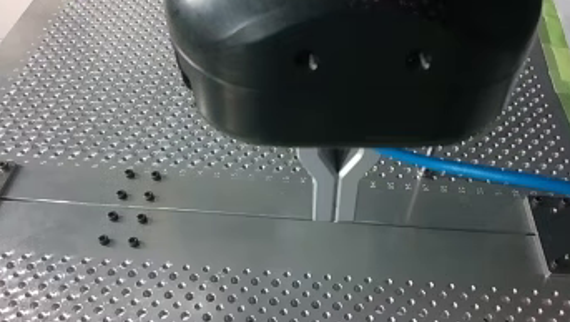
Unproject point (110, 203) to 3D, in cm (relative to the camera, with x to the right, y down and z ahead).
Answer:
(-18.9, 4.6, 55.2)

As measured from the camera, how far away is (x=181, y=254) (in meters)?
0.507

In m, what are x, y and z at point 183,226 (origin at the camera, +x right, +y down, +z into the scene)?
(-0.107, 0.069, 0.532)

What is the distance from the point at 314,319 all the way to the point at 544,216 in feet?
0.909

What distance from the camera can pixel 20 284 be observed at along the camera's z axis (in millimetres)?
487

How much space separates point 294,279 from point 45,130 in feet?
1.201

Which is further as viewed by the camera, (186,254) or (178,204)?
(178,204)

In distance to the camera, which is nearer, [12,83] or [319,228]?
[319,228]

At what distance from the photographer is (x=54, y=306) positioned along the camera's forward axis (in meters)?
0.472

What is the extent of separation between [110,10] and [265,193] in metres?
0.445

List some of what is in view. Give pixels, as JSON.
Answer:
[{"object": "cable", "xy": [506, 178]}]

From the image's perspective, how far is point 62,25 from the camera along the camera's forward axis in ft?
2.564

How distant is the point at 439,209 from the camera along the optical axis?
54.8cm

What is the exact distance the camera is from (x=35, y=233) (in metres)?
0.525

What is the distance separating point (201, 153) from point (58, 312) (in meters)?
0.230

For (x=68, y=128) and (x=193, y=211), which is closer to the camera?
(x=193, y=211)

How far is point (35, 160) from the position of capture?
0.595 m

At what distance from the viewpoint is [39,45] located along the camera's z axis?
0.746m
